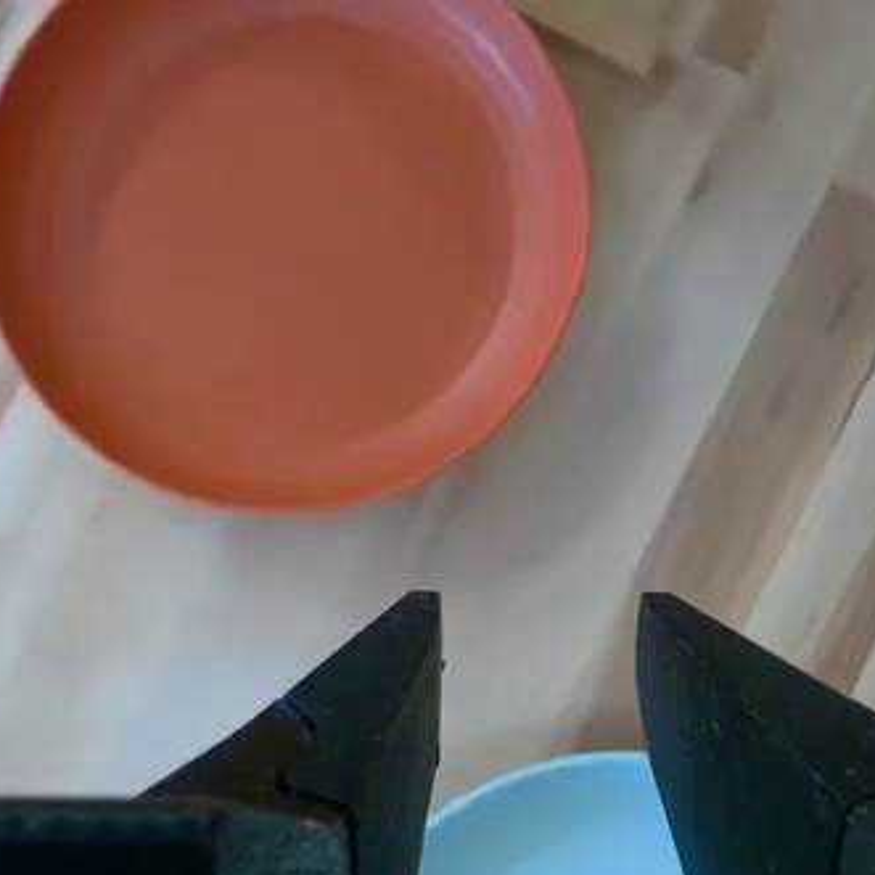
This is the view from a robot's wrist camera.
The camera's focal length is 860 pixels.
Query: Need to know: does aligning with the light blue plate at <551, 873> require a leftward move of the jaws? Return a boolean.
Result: false
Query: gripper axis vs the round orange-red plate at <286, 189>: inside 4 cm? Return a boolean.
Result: false
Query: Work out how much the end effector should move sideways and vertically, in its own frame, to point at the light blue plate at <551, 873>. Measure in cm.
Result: right 1.7 / down 17.4
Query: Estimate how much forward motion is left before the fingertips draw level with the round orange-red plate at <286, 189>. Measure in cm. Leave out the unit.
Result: 21.9
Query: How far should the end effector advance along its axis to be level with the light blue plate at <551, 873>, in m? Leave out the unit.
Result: 0.137
